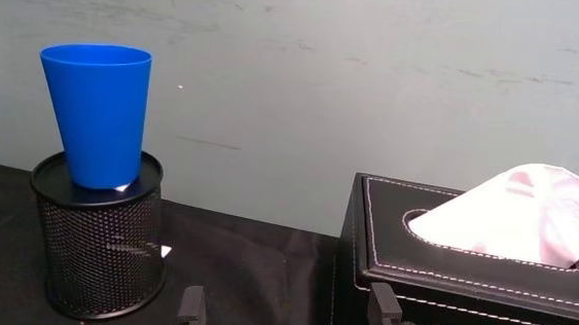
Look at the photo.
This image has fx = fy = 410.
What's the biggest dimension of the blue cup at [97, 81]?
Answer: 10 centimeters
